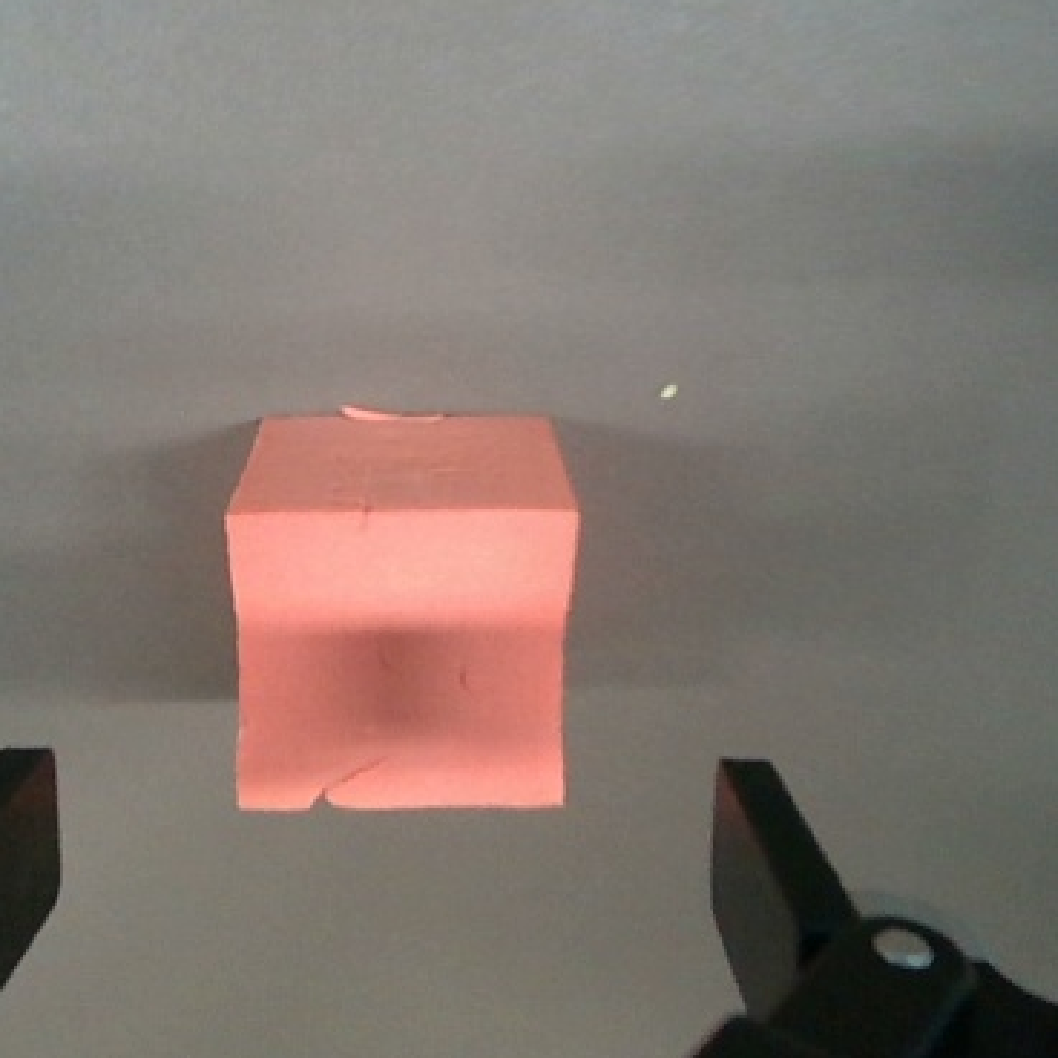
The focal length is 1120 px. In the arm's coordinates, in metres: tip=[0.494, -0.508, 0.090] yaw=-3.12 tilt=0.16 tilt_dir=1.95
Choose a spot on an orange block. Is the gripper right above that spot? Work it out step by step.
Orange block: at (398, 605)
Where the gripper would land: (388, 704)
Offset right in the picture ≈ 0.002 m
Offset up in the picture ≈ 0.020 m
Picture right, in the arm's axes = (cos(yaw), sin(yaw)) = (cos(-3.12), sin(-3.12)) = (-1.000, -0.022)
Picture up, in the arm's axes = (-sin(yaw), cos(yaw)) = (0.022, -1.000)
Move = offset right × picture right + offset up × picture up = 0.002 × (-1.000, -0.022) + 0.020 × (0.022, -1.000) = (-0.002, -0.020) m
Target = tip + move = (0.494, -0.508) + (-0.002, -0.020) = (0.492, -0.528) m
Distance to move = √((-0.002)² + (-0.020)²) = 0.02010 m
Lined up (within 0.02 m)? 0.02010 ≥ 0.02, so no
